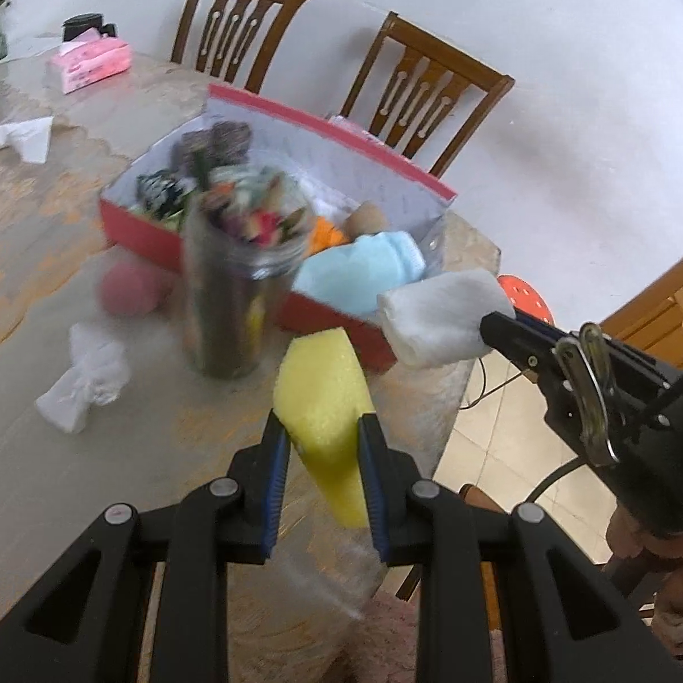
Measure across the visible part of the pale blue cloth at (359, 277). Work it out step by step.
True span ≈ 6.2 cm
Opposite edges: (348, 245), (373, 314)
Span in pixels = √((373 - 348)² + (314 - 245)²) = 73 px
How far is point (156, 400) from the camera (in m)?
0.215
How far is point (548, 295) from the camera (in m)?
1.142
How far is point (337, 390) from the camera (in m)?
0.120
